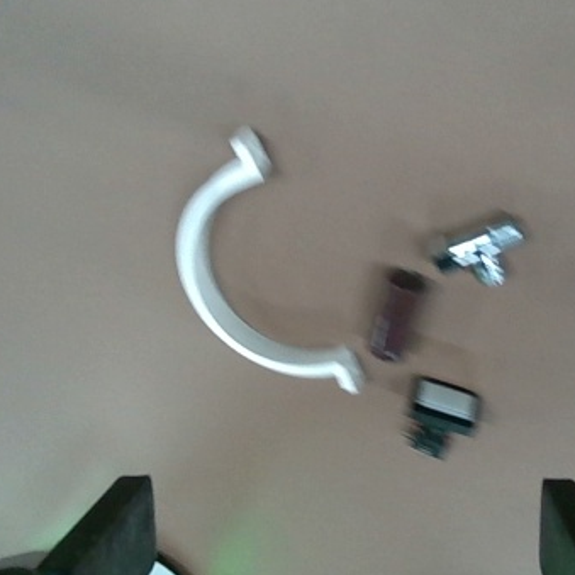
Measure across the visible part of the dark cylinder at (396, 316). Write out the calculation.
Physical size ≈ 6.4 cm
Edges: (384, 358), (410, 272)
Size in pixels = √((410 - 384)² + (358 - 272)²) = 90 px
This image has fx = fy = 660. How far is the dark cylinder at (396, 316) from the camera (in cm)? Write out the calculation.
Distance from the camera = focal length · physical size / size in pixels = 660 · 6.4 / 90 = 46.9 cm
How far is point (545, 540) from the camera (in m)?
0.15
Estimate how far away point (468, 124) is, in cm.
41.0
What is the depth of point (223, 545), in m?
0.62
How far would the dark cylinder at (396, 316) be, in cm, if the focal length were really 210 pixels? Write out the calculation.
Distance from the camera = focal length · physical size / size in pixels = 210 · 6.4 / 90 = 14.9 cm
